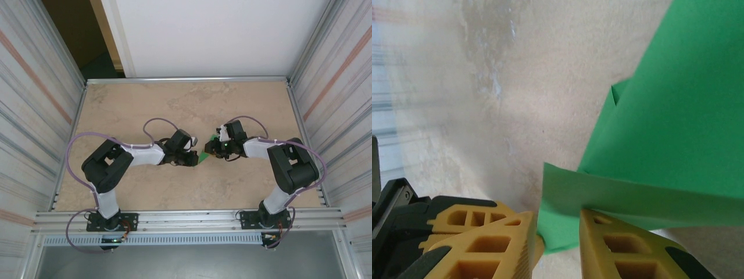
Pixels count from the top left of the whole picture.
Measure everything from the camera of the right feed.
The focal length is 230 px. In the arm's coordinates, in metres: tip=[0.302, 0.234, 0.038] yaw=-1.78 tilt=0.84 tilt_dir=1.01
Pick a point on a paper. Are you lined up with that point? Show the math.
Paper: pixel (662, 134)
Spot straight below the gripper: (564, 217)
Gap right in the image ≈ 0.032 m
Gap up in the image ≈ 0.037 m
Image right, in the arm's axes = (cos(yaw), sin(yaw)) = (cos(-1.78), sin(-1.78)) = (-0.208, -0.978)
Image up, in the arm's axes = (-sin(yaw), cos(yaw)) = (0.978, -0.208)
Move = gap right × image right + gap up × image up = 0.032 × (-0.208, -0.978) + 0.037 × (0.978, -0.208) = (0.030, -0.039) m
Goal = tip + move = (0.302, 0.234) + (0.030, -0.039) = (0.332, 0.195) m
Distance to move = √(0.030² + (-0.039)²) = 0.049 m
Lined up (within 0.02 m)? 0.049 ≥ 0.02, so no
